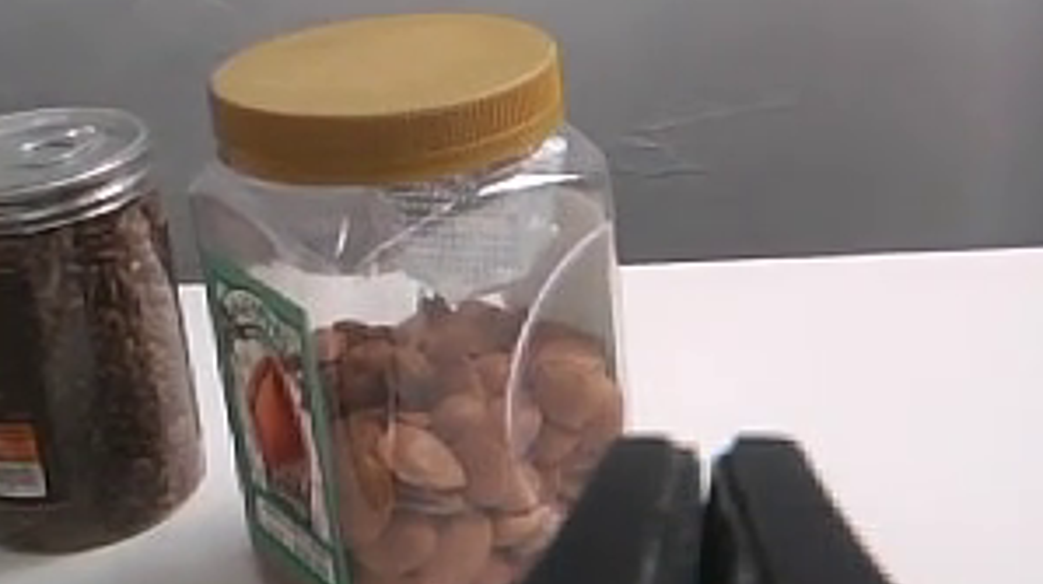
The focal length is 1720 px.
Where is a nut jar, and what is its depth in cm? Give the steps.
Pixel: (407, 204)
Edge pixels: (223, 372), (613, 307)
Size in pixels = √((613 - 223)² + (372 - 307)²) = 395 px
Real size ≈ 11.1 cm
Depth = focal length · real size / size in pixels = 1720 · 11.1 / 395 = 48.3 cm
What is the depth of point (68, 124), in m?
0.559
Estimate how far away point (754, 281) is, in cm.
70.5
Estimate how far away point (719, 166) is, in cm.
98.0
